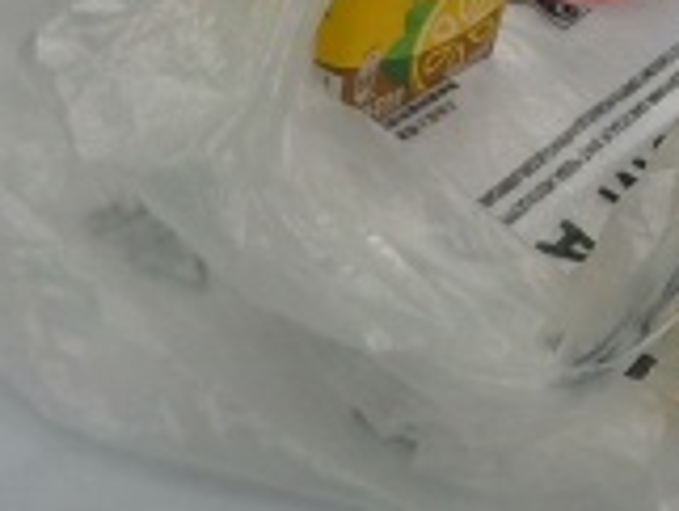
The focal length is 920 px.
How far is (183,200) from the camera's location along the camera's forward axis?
0.12 m

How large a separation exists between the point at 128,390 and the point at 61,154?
0.178 feet

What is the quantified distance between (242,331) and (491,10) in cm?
11.0

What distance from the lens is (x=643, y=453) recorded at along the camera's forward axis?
16.2 cm

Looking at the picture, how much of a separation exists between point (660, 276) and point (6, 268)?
11.3cm

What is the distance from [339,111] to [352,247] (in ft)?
0.10

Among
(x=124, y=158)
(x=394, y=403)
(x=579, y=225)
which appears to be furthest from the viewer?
(x=579, y=225)

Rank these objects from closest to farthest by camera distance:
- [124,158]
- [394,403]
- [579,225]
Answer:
[124,158], [394,403], [579,225]

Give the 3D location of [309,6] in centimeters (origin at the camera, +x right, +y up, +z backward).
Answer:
(-0.5, 4.0, -14.6)

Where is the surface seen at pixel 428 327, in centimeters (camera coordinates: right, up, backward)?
(1.3, -1.0, -13.4)

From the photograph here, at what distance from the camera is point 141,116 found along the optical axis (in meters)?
0.13

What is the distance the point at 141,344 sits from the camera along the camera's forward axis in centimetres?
16.2

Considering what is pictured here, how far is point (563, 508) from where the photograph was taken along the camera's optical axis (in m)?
0.16

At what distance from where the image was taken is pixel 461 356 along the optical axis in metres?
0.13

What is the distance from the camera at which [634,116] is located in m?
0.24

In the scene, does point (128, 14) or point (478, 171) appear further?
point (478, 171)

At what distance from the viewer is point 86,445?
162 mm

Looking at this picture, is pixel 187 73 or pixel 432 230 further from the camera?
pixel 432 230

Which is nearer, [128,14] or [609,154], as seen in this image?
[128,14]

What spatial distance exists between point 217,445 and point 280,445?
11 millimetres

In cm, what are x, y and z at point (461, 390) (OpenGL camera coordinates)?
(1.8, -2.0, -13.6)

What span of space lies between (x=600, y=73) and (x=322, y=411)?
13.6 cm

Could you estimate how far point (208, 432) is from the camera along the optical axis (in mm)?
160
